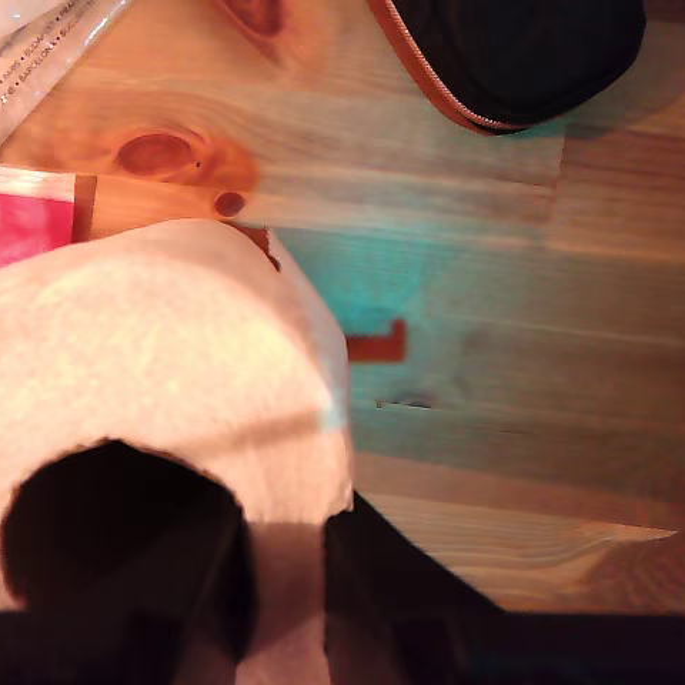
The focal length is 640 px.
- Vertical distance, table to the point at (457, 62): 0.04m
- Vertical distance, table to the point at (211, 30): 0.00m
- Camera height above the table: 0.31m
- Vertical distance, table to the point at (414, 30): 0.03m
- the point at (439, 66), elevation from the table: 0.03m
